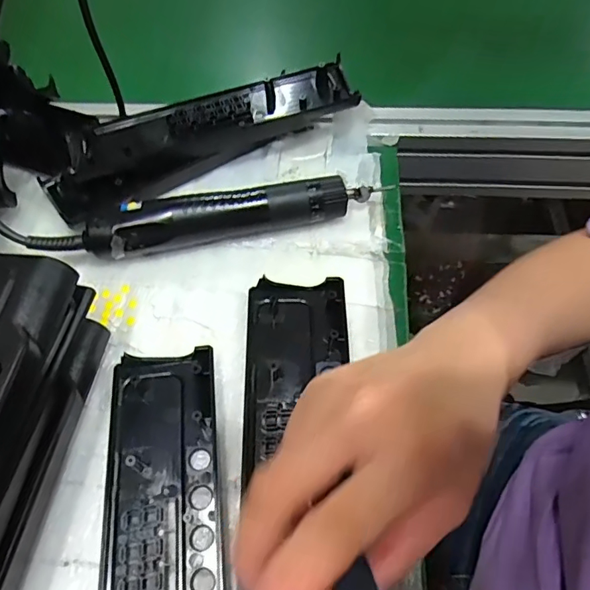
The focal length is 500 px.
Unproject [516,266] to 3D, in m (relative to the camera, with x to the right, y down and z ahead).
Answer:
(0.147, -0.019, 0.329)

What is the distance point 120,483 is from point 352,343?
17.3 centimetres

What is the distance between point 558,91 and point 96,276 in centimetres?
84.3

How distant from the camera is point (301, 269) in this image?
385 mm

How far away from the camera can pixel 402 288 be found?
382 mm

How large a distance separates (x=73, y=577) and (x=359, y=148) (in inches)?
15.12

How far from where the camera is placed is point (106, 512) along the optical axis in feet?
0.951

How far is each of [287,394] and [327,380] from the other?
12.1cm

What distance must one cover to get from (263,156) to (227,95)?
0.064 m

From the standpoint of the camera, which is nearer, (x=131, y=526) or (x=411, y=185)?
(x=131, y=526)

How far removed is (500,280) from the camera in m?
0.314

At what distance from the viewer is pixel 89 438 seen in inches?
12.50

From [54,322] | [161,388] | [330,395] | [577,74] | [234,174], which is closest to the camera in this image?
[330,395]

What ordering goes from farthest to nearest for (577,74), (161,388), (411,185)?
(577,74) > (411,185) > (161,388)

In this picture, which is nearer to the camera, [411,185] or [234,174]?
[234,174]

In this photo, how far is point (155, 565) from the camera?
0.898 feet

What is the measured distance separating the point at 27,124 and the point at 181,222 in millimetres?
217

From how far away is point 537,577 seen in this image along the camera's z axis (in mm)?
348

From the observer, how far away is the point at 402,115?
1.548 ft

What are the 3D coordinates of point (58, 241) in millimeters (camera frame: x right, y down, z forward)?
(-173, -39, 362)

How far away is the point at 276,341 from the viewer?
351 mm

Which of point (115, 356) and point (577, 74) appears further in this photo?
point (577, 74)

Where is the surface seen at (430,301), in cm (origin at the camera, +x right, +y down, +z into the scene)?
(29.0, 1.3, 106.2)
